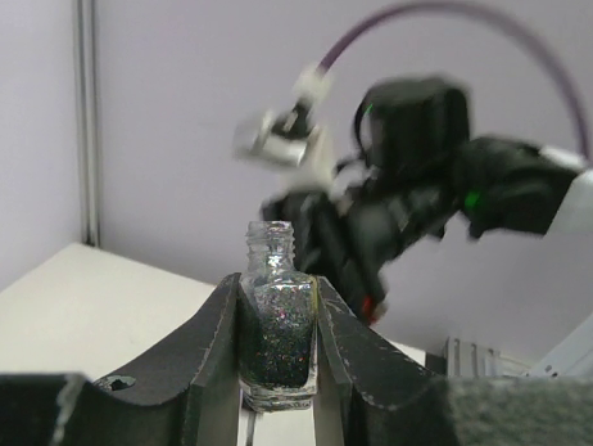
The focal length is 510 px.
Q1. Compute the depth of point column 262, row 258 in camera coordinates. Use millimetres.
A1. Roughly 127 mm from the viewpoint.

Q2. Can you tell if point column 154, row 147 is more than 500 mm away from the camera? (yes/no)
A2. yes

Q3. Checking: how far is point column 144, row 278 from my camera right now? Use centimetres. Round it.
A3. That's 92 cm.

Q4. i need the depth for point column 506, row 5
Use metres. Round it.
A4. Its depth is about 0.66 m.

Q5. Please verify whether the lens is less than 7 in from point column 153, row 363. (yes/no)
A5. yes

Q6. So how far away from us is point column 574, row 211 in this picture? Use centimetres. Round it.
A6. 39 cm or so.

